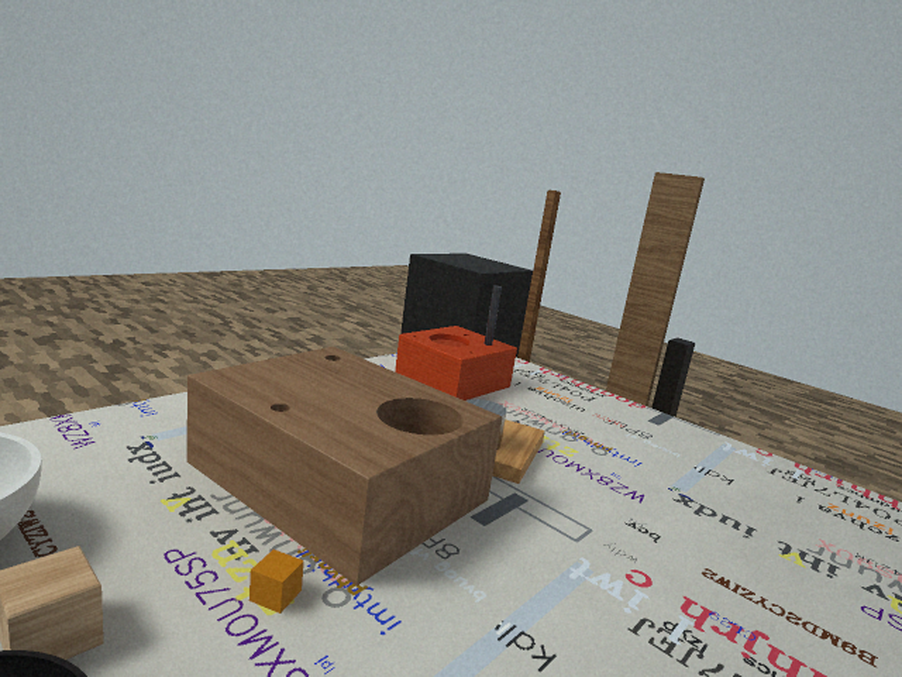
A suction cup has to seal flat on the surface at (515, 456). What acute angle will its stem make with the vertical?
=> 0 degrees
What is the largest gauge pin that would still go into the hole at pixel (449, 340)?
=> 42 mm
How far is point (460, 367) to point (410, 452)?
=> 229 mm
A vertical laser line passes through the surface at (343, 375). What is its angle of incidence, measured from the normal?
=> 0 degrees
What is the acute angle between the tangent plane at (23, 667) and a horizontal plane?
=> 72 degrees
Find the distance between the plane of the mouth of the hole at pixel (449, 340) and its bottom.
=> 6 mm
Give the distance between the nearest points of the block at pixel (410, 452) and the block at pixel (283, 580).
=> 22 mm
